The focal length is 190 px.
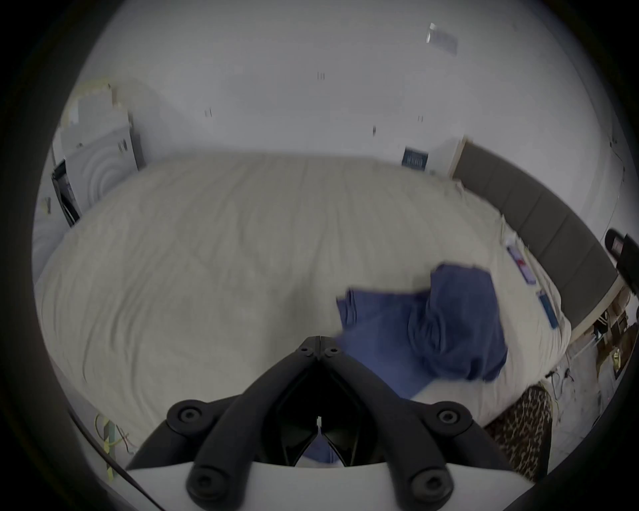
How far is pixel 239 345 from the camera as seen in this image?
220 mm

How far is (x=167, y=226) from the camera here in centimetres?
36.4

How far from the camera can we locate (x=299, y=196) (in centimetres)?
51.3

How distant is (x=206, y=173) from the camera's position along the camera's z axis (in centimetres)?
62.1

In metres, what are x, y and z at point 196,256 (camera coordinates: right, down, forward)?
(-0.239, 0.001, 0.315)

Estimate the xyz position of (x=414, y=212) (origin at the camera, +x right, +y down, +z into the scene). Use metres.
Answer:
(0.295, -0.136, 0.531)

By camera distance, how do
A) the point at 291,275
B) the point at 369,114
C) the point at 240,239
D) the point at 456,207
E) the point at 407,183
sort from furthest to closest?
1. the point at 369,114
2. the point at 407,183
3. the point at 456,207
4. the point at 240,239
5. the point at 291,275

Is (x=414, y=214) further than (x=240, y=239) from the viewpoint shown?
Yes

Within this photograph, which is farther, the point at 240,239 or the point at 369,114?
the point at 369,114

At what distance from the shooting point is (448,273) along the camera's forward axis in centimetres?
26.5

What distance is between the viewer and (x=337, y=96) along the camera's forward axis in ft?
2.527

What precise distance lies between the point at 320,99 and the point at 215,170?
26.17 inches

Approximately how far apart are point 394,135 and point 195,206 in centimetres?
108.8

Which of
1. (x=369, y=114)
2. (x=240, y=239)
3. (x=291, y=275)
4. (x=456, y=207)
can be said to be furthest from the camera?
(x=369, y=114)

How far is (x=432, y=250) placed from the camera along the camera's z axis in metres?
0.410

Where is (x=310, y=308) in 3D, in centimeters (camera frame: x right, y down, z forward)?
(-1.5, 7.9, 27.4)

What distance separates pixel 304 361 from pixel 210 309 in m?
0.231

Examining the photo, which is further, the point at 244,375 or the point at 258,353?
the point at 258,353

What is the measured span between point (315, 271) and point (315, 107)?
3.168ft

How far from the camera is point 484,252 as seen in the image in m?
0.434

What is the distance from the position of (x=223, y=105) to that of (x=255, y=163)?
1.756 feet

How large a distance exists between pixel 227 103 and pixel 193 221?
2.898 ft

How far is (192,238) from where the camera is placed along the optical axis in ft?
1.138
